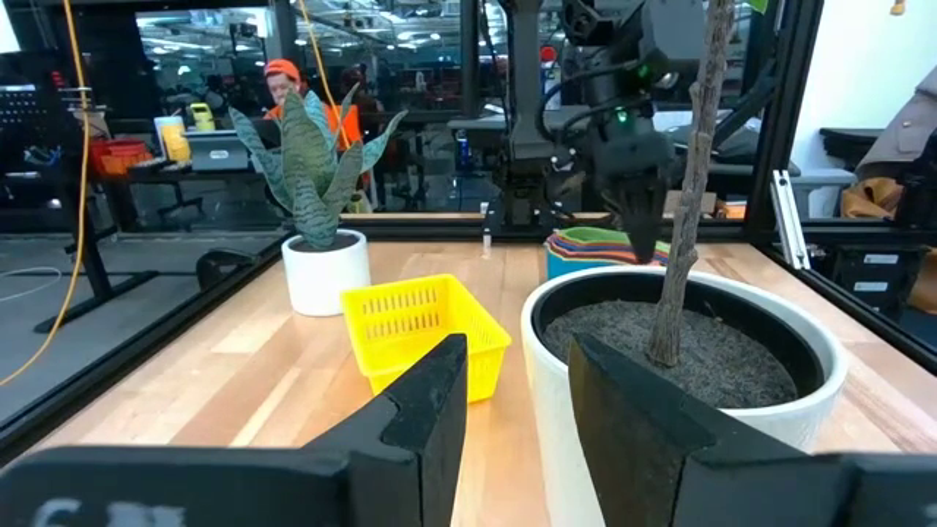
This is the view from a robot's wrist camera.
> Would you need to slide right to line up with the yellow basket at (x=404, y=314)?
No
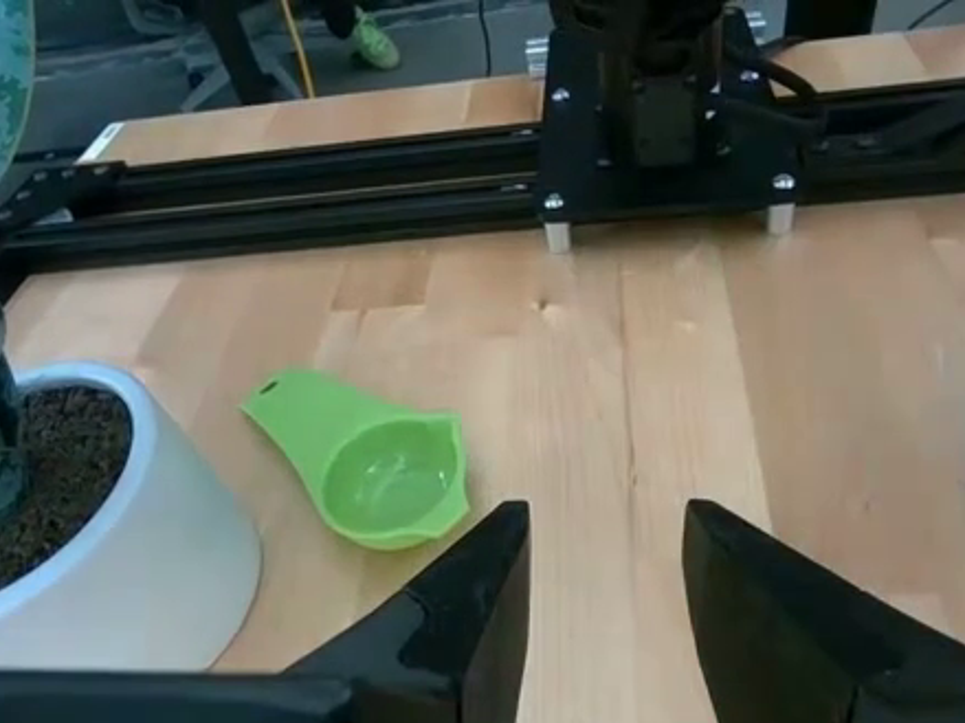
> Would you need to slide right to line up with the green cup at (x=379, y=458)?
No
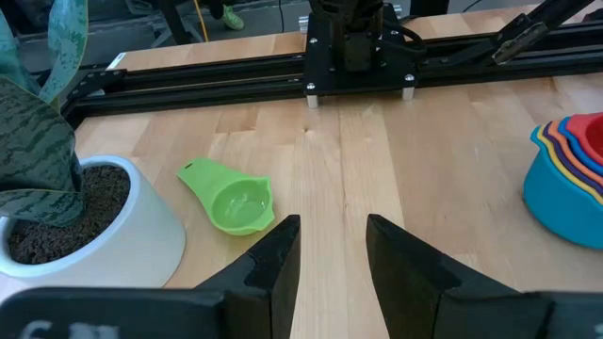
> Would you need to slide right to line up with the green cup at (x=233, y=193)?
No
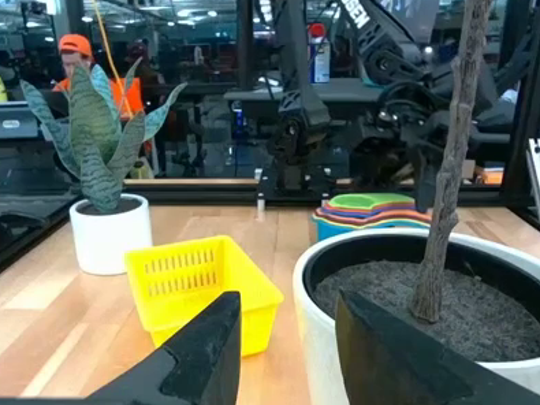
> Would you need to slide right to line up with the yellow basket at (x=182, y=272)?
No
